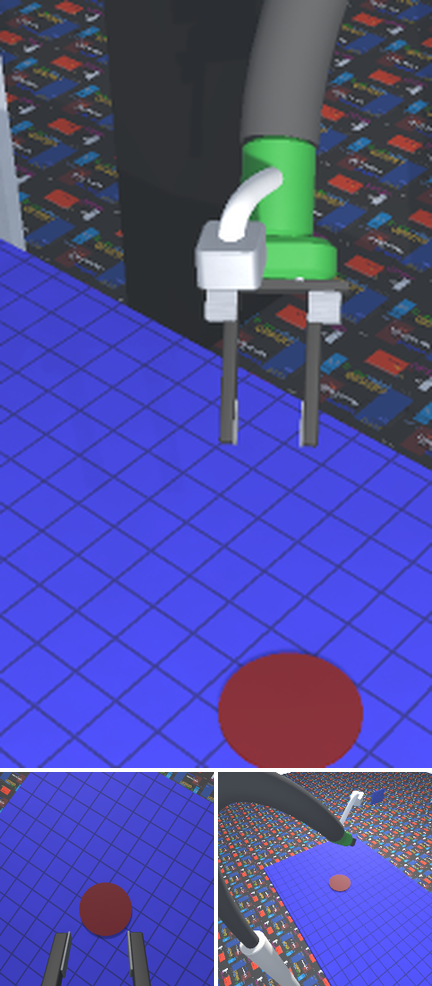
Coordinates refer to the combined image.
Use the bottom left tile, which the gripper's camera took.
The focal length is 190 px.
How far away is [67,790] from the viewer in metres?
0.422

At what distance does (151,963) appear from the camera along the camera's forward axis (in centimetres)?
36.3

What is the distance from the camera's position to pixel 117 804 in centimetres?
40.9

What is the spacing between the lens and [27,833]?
416mm

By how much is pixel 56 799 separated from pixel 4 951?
0.328m

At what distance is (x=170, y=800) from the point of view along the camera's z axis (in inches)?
15.77

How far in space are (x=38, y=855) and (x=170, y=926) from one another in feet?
0.986

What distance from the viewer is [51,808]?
1.375 feet

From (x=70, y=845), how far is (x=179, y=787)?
0.257 meters

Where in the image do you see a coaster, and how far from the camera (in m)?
(105, 908), 0.378 m

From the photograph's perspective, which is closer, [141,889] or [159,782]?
[141,889]

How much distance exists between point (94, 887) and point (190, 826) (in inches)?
9.04

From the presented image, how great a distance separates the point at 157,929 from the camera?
1.213 feet

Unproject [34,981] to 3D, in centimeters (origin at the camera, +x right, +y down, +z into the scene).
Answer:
(-13.8, 19.6, 37.5)

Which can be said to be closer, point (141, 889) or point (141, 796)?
point (141, 889)

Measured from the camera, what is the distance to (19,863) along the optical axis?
16.08 inches

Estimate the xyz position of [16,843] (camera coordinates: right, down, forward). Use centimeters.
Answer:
(-19.1, -7.5, 41.5)
